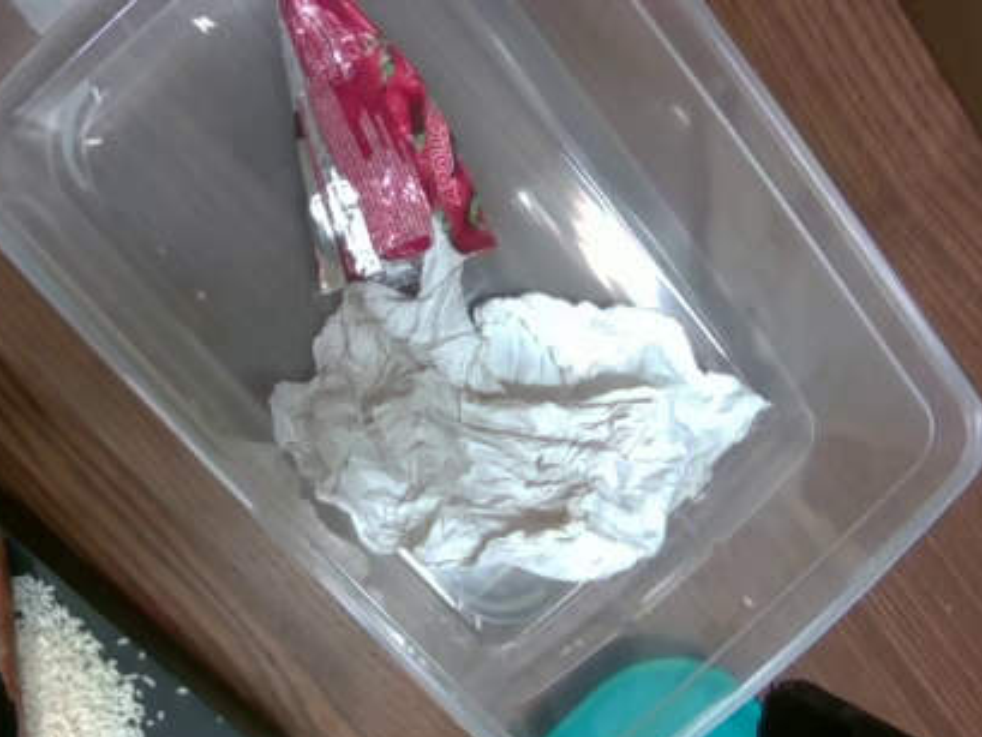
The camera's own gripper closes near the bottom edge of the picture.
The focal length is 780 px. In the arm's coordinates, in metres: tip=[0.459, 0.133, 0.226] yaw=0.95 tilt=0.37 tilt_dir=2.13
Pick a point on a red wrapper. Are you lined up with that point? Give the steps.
Red wrapper: pixel (382, 169)
Where the gripper would land: (311, 469)
Error right in the image: about 0.025 m
Error up in the image: about 0.105 m
Image right, in the arm's axes = (cos(yaw), sin(yaw)) = (cos(0.95), sin(0.95)) = (0.582, 0.813)
Image up, in the arm's axes = (-sin(yaw), cos(yaw)) = (-0.813, 0.582)
Move = error right * image right + error up * image up = 0.025 * (0.582, 0.813) + 0.105 * (-0.813, 0.582) = (-0.071, 0.081) m
New position = tip + move = (0.459, 0.133) + (-0.071, 0.081) = (0.388, 0.214) m
Length of the move = sqrt((-0.071)^2 + 0.081^2) = 0.108 m
Lined up (within 0.02 m)? 0.108 >= 0.02, so no
